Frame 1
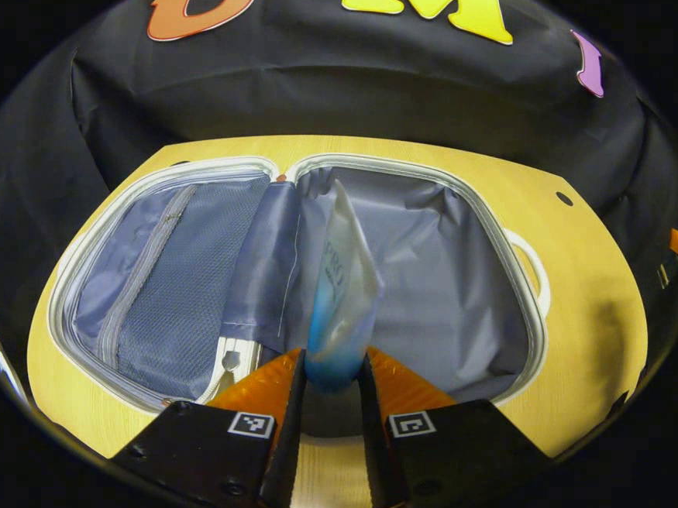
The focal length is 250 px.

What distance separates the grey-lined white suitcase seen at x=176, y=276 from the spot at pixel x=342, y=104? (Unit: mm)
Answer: 432 mm.
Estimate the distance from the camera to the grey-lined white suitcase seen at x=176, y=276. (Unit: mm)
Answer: 166 mm.
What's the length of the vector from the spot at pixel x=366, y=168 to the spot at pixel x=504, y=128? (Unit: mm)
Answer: 422 mm.
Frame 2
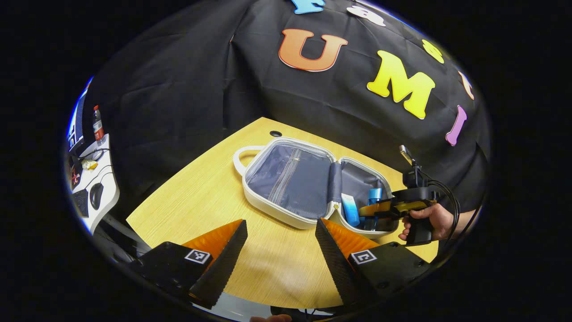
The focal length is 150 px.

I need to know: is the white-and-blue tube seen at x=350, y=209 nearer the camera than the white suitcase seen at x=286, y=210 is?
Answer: No.
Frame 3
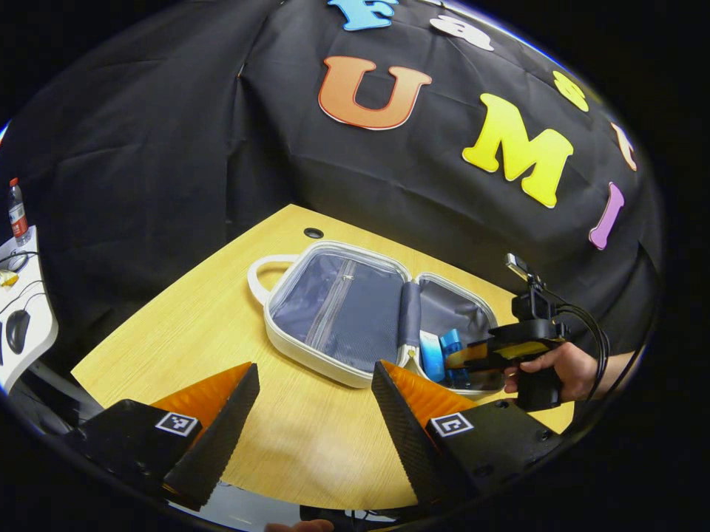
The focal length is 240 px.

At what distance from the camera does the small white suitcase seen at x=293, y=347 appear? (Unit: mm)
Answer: 251 mm.
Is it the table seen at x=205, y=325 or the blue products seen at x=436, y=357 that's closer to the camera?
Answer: The table.
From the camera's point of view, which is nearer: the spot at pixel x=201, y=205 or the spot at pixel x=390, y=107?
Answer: The spot at pixel x=390, y=107.
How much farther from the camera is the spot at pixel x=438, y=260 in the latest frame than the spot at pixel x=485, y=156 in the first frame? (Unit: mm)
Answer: 239 mm.
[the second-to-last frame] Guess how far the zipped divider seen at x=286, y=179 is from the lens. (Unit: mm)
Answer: 321 mm.
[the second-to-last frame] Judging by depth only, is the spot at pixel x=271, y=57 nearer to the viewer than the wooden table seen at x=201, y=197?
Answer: No.
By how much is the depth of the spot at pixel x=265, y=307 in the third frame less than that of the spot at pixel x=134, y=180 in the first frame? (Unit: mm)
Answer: 66 mm.
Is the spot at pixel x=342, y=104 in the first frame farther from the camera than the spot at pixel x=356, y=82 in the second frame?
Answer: No.
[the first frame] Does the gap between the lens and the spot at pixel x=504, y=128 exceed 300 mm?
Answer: Yes.
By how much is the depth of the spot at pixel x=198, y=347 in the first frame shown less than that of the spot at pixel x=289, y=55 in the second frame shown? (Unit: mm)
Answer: 326 mm.
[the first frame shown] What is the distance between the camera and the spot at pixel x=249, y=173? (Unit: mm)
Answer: 254 mm.
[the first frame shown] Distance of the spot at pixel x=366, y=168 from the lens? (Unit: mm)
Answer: 266 mm.
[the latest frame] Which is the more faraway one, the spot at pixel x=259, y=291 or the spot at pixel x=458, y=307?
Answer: The spot at pixel x=458, y=307.
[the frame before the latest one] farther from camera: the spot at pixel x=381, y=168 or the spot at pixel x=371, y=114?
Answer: The spot at pixel x=381, y=168.
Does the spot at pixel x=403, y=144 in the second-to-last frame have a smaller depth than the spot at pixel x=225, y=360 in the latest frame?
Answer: No.
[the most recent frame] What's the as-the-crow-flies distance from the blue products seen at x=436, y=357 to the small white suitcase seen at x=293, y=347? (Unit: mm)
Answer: 238 mm.
